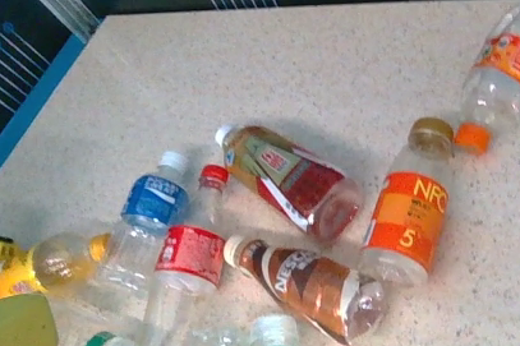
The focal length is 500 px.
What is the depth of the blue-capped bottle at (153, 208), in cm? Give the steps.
True size: about 15.5 cm
Edges: (119, 282), (179, 154)
Size in the image = sqrt((179 - 119)^2 + (282 - 154)^2) = 141 px
Depth = focal length * true size / size in the image = 500 * 15.5 / 141 = 55.0 cm
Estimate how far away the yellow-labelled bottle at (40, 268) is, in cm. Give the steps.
True size: about 5.3 cm
Edges: (32, 247), (50, 291)
Size in the image = sqrt((50 - 32)^2 + (291 - 247)^2) = 48 px
Depth = focal length * true size / size in the image = 500 * 5.3 / 48 = 55.2 cm
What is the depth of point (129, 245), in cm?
53.0
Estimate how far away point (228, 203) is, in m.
0.560
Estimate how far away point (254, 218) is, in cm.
53.3
